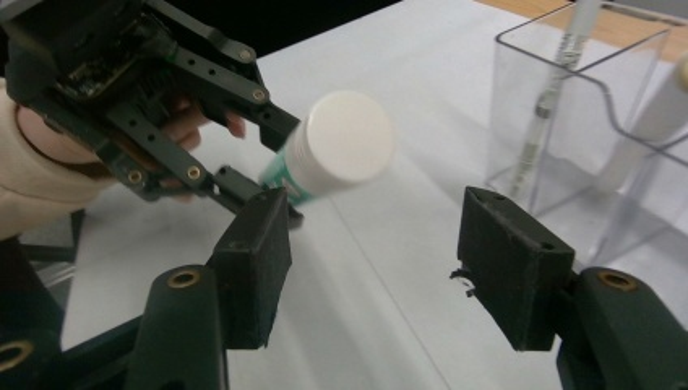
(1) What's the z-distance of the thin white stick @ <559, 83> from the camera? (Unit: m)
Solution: I'd say 0.146 m.
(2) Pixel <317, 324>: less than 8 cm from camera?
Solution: nope
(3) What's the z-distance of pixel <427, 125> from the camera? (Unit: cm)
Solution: Approximately 30.2 cm.
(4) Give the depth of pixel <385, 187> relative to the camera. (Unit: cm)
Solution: Maybe 26.2 cm.
